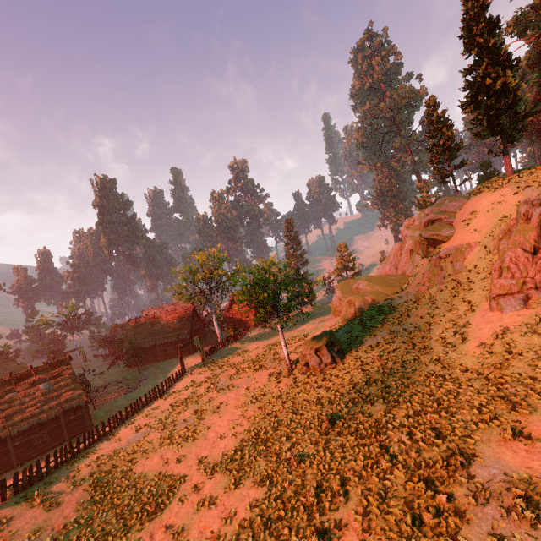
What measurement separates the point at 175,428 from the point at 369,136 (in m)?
84.0

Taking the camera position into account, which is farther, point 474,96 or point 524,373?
point 474,96

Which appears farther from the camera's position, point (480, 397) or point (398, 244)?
point (398, 244)

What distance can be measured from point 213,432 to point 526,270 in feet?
76.0

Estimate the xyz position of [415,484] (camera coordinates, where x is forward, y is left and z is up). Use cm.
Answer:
(986, -528, -781)

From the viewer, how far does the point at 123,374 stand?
46.0 metres

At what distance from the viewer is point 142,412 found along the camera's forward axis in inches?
1049

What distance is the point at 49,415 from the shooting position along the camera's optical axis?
2738 cm

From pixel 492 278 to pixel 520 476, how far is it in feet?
40.3

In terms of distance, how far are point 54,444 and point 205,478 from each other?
22.8m

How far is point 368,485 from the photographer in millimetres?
10641

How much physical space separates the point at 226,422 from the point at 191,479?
4920 millimetres

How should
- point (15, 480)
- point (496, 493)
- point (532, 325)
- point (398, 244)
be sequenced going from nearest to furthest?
point (496, 493)
point (532, 325)
point (15, 480)
point (398, 244)

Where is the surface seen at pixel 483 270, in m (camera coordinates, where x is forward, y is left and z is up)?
(19.47, -15.30, -0.03)

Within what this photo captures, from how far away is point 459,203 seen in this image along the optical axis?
25781 millimetres

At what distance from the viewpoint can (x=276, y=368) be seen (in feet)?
88.6

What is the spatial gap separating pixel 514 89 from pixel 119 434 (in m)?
44.6

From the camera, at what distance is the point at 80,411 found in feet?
97.0

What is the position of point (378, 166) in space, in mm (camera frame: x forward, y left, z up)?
(79438, -31651, 30658)

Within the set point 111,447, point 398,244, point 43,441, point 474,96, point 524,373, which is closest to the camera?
point 524,373

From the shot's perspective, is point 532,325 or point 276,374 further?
point 276,374

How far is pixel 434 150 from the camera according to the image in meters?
38.7

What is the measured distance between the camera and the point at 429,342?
60.6 feet
